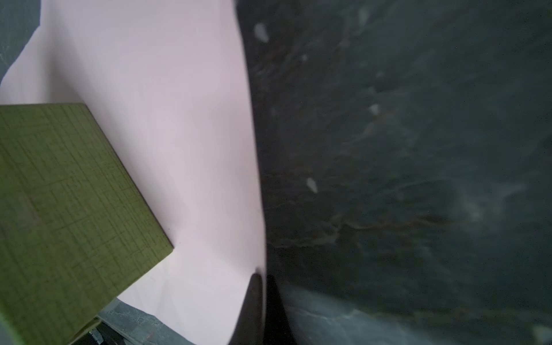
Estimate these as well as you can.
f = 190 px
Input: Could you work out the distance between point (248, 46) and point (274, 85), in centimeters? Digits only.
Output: 1.7
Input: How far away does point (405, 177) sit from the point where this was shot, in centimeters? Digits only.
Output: 6.1
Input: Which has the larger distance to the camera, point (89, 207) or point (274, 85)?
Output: point (89, 207)
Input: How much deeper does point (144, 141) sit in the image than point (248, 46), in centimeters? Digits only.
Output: 4.1
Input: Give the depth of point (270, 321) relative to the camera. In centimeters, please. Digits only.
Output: 6.5
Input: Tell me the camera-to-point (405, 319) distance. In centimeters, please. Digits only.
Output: 7.6
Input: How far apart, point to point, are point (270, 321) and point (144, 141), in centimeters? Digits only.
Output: 10.7
